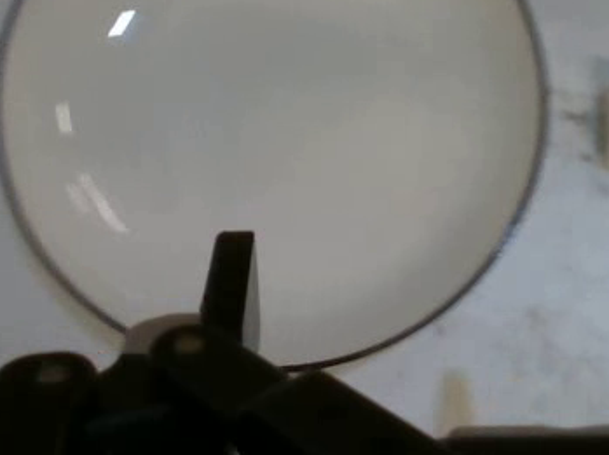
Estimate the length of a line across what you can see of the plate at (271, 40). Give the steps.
True size: about 18.3 cm
Edge pixels: (4, 38), (540, 159)
Size in pixels = sqrt((540 - 4)^2 + (159 - 38)^2) = 549 px
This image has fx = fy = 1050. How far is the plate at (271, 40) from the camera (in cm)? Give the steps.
Depth = focal length * true size / size in pixels = 1050 * 18.3 / 549 = 35.0 cm
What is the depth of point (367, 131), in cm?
37.4
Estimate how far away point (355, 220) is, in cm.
36.4
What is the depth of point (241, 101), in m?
0.38
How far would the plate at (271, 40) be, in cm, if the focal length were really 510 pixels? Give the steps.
Depth = focal length * true size / size in pixels = 510 * 18.3 / 549 = 17.0 cm
